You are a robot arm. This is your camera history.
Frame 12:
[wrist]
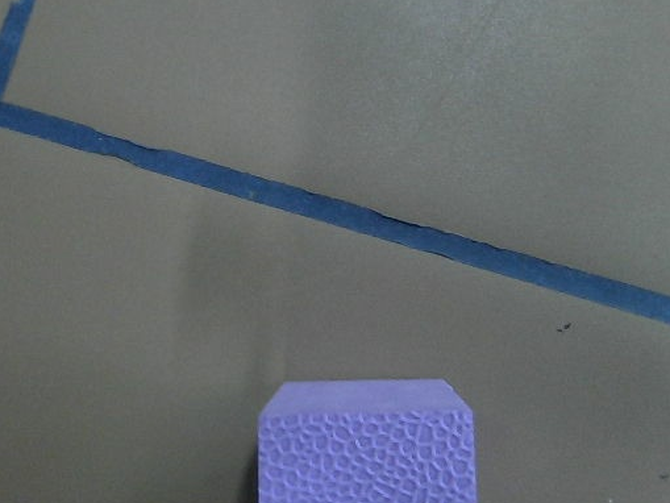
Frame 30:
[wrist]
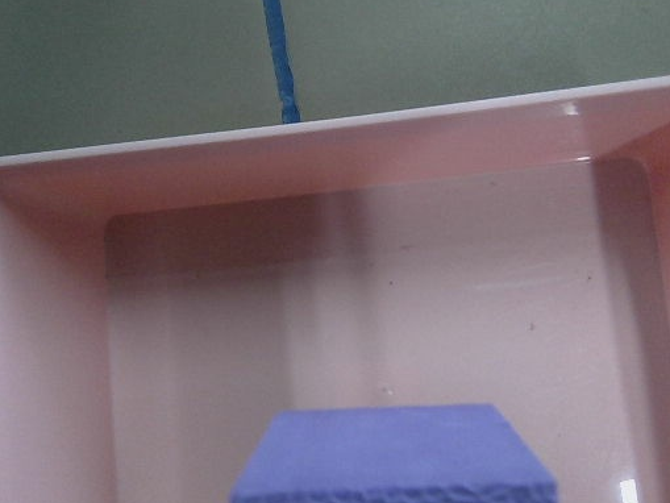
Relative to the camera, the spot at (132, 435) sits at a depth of 344mm.
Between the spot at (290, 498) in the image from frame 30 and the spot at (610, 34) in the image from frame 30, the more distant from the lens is the spot at (610, 34) in the image from frame 30.
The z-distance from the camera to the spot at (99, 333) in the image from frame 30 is 344mm.
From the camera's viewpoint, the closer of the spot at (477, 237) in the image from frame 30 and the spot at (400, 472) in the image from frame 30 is the spot at (400, 472) in the image from frame 30.
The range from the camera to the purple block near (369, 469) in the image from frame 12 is 170mm.
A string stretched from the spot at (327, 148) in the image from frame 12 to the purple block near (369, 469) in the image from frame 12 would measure 122mm.
